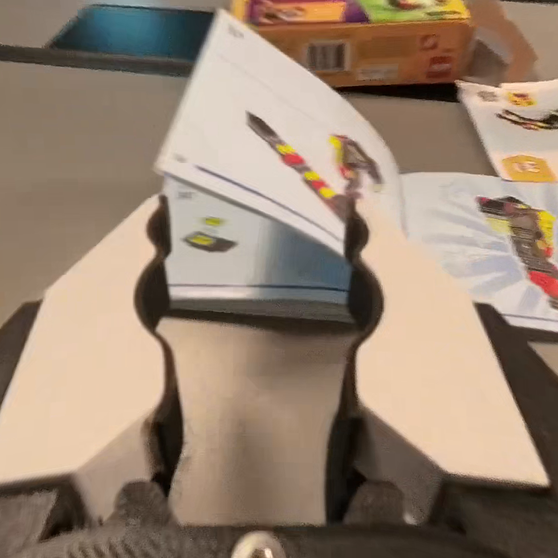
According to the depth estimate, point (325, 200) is 0.16 metres from the camera.
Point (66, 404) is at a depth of 0.07 metres.
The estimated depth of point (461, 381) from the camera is 0.08 metres.
